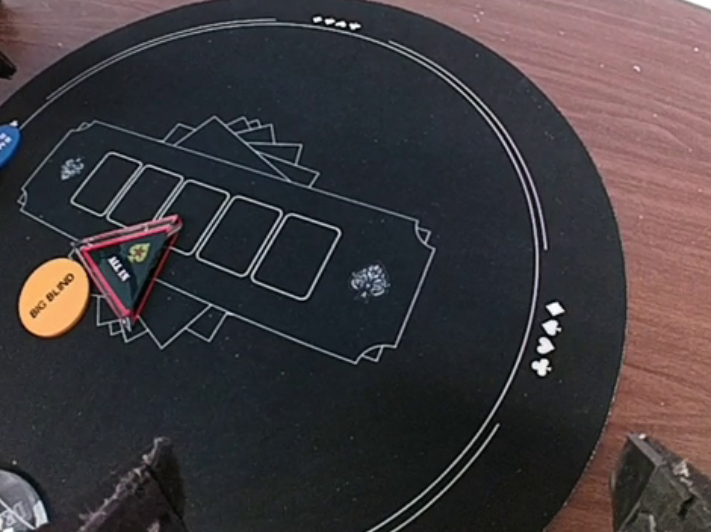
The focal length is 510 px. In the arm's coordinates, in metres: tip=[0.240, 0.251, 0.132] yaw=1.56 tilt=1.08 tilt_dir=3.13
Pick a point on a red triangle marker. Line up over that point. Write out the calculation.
Red triangle marker: pixel (127, 259)
Spot straight below the gripper: (406, 514)
Offset right in the image ~ -0.151 m
Offset up in the image ~ 0.122 m
Image right, in the arm's axes = (cos(yaw), sin(yaw)) = (cos(1.56), sin(1.56)) = (0.011, 1.000)
Image up, in the arm's axes = (-sin(yaw), cos(yaw)) = (-1.000, 0.011)
Move = offset right * image right + offset up * image up = -0.151 * (0.011, 1.000) + 0.122 * (-1.000, 0.011) = (-0.124, -0.150) m
Target = tip + move = (0.240, 0.251) + (-0.124, -0.150) = (0.116, 0.101) m
Distance to move = sqrt((-0.124)**2 + (-0.150)**2) = 0.195 m
Lined up already (within 0.02 m)? 0.195 >= 0.02, so no
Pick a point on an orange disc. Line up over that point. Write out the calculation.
Orange disc: pixel (53, 296)
Spot straight below the gripper: (406, 514)
Offset right in the image ~ -0.195 m
Offset up in the image ~ 0.096 m
Image right, in the arm's axes = (cos(yaw), sin(yaw)) = (cos(1.56), sin(1.56)) = (0.011, 1.000)
Image up, in the arm's axes = (-sin(yaw), cos(yaw)) = (-1.000, 0.011)
Move = offset right * image right + offset up * image up = -0.195 * (0.011, 1.000) + 0.096 * (-1.000, 0.011) = (-0.098, -0.194) m
Target = tip + move = (0.240, 0.251) + (-0.098, -0.194) = (0.142, 0.057) m
Distance to move = sqrt((-0.098)**2 + (-0.194)**2) = 0.217 m
Lined up already (within 0.02 m)? 0.217 >= 0.02, so no
